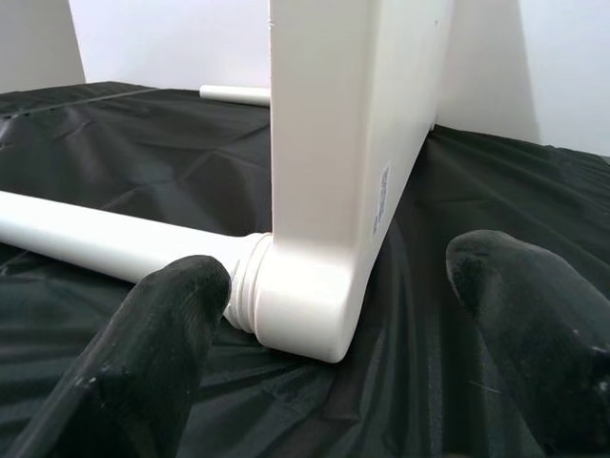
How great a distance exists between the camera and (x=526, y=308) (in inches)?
2.72

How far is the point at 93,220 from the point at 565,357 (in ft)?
0.643

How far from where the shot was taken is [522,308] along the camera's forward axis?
70 mm

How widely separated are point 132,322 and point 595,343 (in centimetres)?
7.3

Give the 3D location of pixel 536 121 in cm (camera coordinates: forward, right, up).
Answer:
(50.5, 30.2, 13.7)

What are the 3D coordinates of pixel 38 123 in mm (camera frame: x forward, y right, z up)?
(417, -294, 112)

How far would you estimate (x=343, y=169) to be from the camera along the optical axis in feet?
0.398

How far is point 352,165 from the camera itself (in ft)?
0.395

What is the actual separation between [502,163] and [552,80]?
0.153m

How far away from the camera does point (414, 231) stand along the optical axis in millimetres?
250

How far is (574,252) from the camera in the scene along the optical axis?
0.247 metres

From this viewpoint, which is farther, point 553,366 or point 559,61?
point 559,61

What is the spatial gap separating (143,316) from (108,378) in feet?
0.041

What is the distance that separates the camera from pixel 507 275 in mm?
76

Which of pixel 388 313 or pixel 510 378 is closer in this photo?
pixel 510 378

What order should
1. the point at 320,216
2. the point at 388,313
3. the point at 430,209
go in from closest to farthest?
the point at 320,216, the point at 388,313, the point at 430,209

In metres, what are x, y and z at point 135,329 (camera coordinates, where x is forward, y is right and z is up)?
(0.064, -0.029, -0.017)

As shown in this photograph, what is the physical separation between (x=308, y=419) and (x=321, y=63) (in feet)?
0.377

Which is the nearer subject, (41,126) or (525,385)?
(525,385)

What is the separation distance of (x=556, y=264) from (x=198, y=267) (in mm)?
74

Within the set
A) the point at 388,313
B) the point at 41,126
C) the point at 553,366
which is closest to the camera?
the point at 553,366

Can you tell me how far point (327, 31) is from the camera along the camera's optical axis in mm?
103

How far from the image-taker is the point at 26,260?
0.205m
